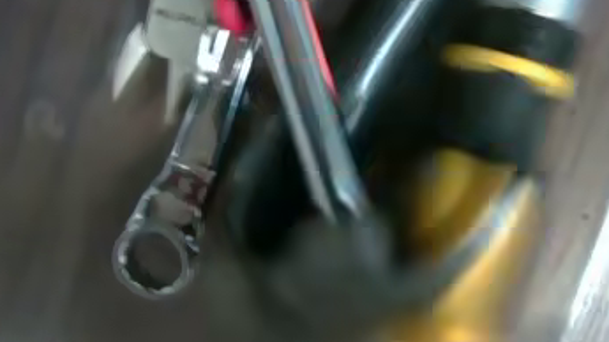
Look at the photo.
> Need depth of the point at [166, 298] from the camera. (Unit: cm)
Depth: 14.5 centimeters.
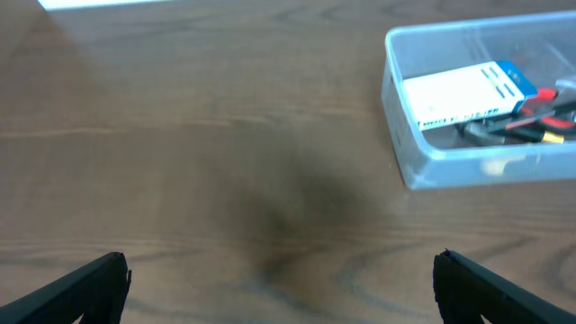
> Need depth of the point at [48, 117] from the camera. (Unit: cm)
Depth: 45.9 centimeters.
